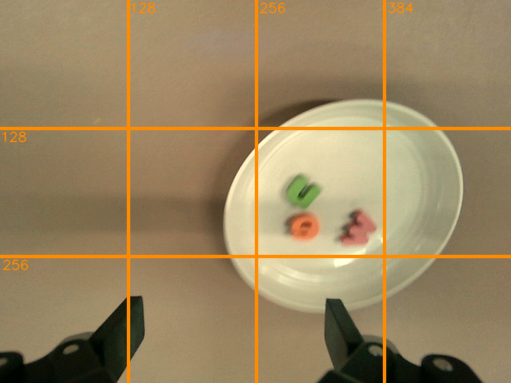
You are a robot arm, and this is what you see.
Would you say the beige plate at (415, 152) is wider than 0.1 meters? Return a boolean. true
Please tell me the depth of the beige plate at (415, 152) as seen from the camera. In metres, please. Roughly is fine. 0.24 meters
